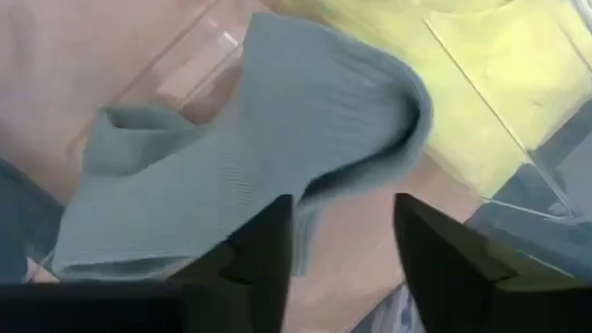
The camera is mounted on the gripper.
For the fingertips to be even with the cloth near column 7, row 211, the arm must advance 7.9 cm.
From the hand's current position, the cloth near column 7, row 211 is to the left.
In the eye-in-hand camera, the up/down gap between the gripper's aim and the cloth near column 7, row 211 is 5.0 cm down.
